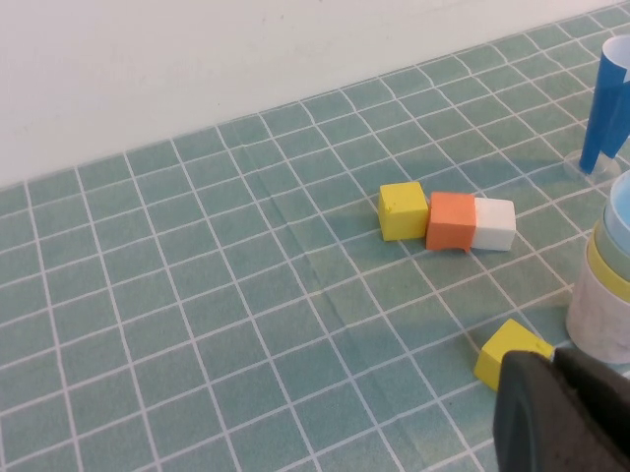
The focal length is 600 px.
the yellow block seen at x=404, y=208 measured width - 4.1cm
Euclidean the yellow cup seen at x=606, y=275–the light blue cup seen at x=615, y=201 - 5.1cm
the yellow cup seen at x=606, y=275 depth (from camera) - 37.3cm
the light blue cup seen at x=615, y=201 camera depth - 35.0cm
